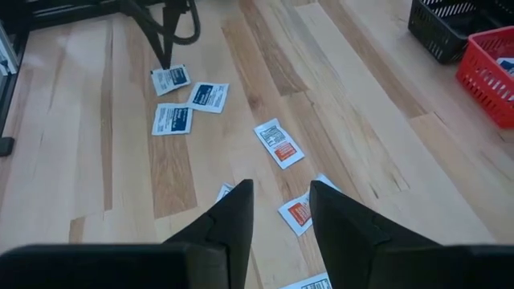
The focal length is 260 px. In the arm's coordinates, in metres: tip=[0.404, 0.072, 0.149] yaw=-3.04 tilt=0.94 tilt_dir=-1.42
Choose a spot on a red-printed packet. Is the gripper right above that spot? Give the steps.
Red-printed packet: pixel (286, 152)
Spot straight below the gripper: (281, 257)
Offset right in the image ≈ 0.010 m
Offset up in the image ≈ 0.112 m
Image right, in the arm's axes = (cos(yaw), sin(yaw)) = (cos(-3.04), sin(-3.04)) = (-0.995, -0.101)
Image up, in the arm's axes = (-sin(yaw), cos(yaw)) = (0.101, -0.995)
Move = offset right × image right + offset up × image up = 0.010 × (-0.995, -0.101) + 0.112 × (0.101, -0.995) = (0.001, -0.112) m
Target = tip + move = (0.404, 0.072) + (0.001, -0.112) = (0.405, -0.040) m
Distance to move = √(0.001² + (-0.112)²) = 0.112 m
Lined up (within 0.02 m)? 0.112 ≥ 0.02, so no
